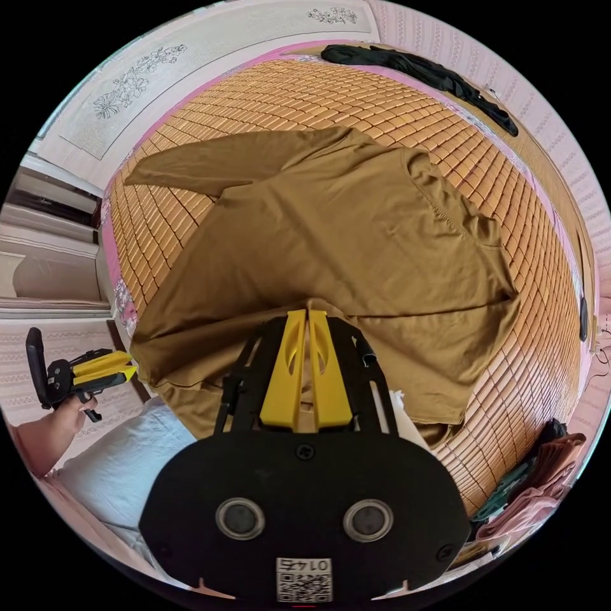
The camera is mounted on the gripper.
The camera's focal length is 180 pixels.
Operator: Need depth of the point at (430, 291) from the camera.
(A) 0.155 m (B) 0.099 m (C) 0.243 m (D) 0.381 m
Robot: A
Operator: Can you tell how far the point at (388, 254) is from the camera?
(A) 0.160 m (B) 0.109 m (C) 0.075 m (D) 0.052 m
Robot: A
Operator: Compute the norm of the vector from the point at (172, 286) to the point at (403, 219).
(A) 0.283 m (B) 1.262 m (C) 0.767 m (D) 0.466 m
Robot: A
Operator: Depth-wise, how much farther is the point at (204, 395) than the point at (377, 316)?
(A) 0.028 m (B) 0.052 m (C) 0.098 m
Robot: A
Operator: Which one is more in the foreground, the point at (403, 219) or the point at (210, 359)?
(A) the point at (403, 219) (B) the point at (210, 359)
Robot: A
